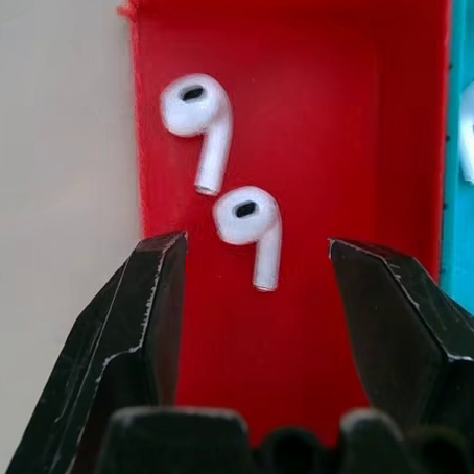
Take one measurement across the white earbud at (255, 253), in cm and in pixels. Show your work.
Real size ≈ 3.5 cm
Edge pixels: (239, 188), (265, 291)
Apparent size = √((265 - 239)² + (291 - 188)²) = 106 px
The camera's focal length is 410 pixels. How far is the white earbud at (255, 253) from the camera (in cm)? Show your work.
Depth = focal length · real size / apparent size = 410 · 3.5 / 106 = 13.5 cm
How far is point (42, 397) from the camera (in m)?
0.056
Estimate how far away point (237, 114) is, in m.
0.136
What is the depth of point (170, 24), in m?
0.133
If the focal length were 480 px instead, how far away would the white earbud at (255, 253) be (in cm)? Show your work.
Depth = focal length · real size / apparent size = 480 · 3.5 / 106 = 15.8 cm
